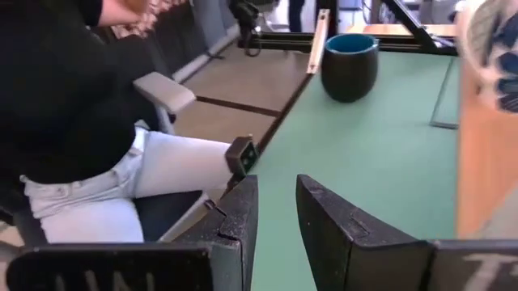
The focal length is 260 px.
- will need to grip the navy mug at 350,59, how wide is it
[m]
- about 0.097 m
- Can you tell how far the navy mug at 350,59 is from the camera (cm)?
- about 43.9 cm
